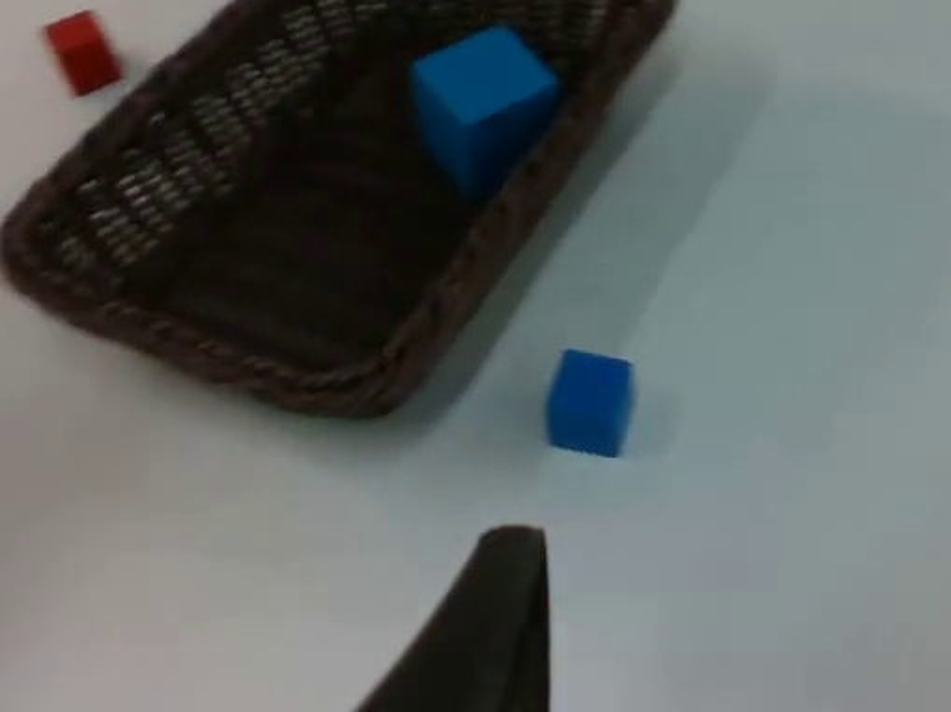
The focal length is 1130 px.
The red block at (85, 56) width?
1.1 in

